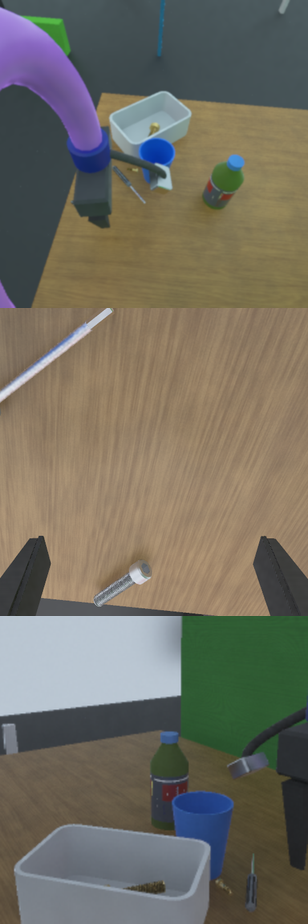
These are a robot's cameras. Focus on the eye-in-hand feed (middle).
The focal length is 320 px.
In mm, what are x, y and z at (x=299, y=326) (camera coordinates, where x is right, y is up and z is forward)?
(54, 50, 119)

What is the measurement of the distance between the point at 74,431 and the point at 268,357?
8.6cm

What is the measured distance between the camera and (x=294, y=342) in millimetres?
123

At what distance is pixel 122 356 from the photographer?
123 millimetres

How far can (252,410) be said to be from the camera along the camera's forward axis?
0.138 m

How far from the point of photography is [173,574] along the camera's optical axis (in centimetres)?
20.2

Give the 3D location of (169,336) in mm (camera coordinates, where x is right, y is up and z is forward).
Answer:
(6, 47, 120)

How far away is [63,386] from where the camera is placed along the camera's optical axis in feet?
0.424

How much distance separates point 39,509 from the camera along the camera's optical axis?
16.7cm

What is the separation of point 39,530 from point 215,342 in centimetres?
13.4

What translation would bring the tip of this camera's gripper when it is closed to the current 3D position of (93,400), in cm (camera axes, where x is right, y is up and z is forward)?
(-2.5, 6.3, -0.1)

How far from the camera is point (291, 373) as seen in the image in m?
0.130

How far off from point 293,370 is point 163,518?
0.312ft

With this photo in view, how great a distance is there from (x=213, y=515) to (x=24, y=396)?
4.40 inches

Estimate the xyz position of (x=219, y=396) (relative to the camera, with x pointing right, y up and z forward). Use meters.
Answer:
(0.027, 0.027, 0.134)

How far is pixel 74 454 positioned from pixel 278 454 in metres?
0.096

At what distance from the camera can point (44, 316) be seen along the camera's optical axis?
0.114 metres

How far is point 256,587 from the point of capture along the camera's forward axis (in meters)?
0.211

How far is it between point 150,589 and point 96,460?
0.107m
